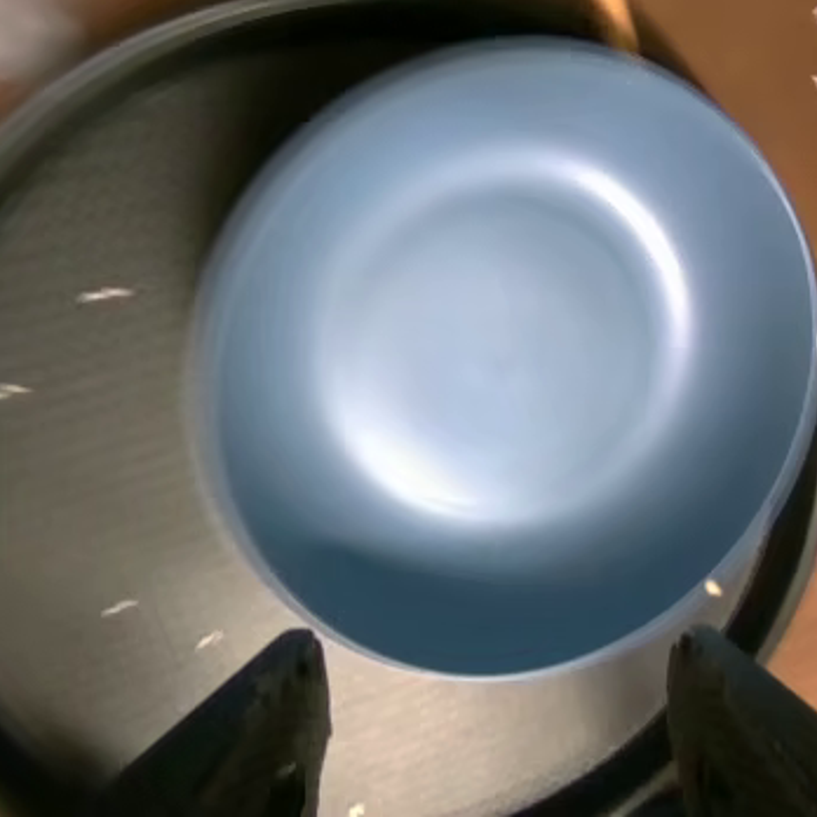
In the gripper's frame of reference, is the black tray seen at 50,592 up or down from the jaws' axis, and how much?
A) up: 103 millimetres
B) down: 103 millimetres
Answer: B
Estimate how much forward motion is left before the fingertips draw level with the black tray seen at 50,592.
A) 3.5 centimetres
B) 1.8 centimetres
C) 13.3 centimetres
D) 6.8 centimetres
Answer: C
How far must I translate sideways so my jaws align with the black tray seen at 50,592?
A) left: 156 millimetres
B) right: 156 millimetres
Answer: A
